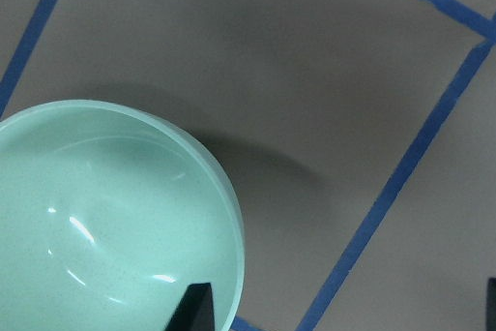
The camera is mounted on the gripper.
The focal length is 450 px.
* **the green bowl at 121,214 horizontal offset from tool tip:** left 12.7 centimetres
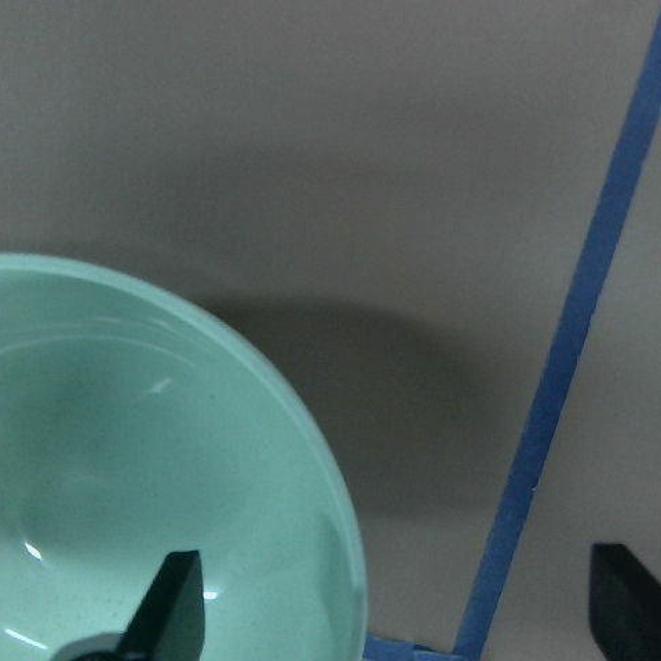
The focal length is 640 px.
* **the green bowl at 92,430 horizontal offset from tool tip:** left 8.8 centimetres
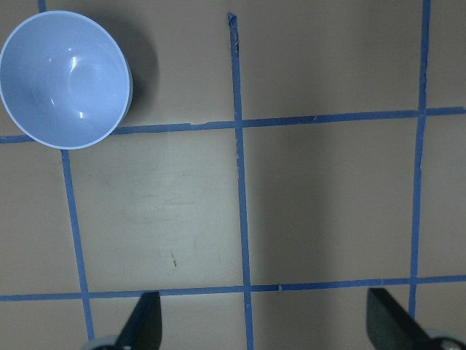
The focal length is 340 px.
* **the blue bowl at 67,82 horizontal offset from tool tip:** left 23.2 centimetres
